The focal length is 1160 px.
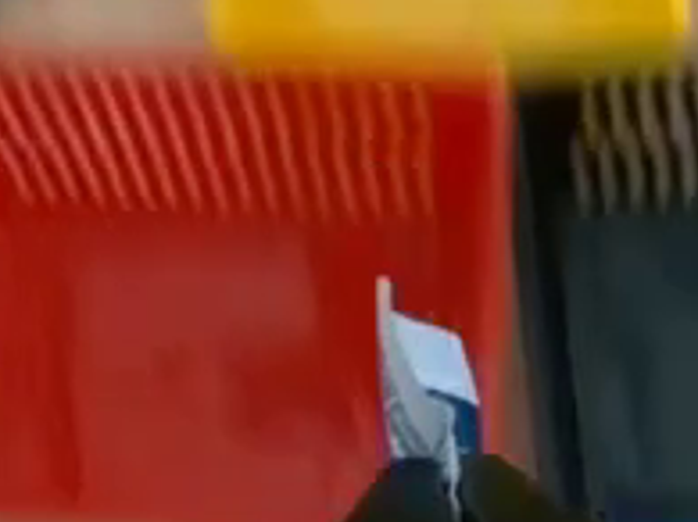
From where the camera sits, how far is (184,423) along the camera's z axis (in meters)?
0.297

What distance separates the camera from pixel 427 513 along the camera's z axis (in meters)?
0.090

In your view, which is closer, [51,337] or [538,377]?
[538,377]

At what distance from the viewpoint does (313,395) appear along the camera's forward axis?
29.7 centimetres

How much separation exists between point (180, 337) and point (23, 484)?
0.055m

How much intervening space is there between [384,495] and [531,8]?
0.863 feet

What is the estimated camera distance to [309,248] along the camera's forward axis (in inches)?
12.34

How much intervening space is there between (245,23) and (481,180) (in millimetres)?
71

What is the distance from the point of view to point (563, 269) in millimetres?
306

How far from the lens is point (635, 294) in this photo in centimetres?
30.1

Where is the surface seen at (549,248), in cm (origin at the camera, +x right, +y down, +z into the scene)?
(5.2, -0.3, 30.7)

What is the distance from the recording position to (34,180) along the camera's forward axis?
0.316 m

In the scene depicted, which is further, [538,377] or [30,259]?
[30,259]

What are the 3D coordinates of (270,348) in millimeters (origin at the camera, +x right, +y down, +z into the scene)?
(-21, 23, 304)

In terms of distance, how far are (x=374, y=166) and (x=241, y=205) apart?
41 mm

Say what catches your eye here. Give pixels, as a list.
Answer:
- small white packet (424, 380)

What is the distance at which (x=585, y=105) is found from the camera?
0.909ft
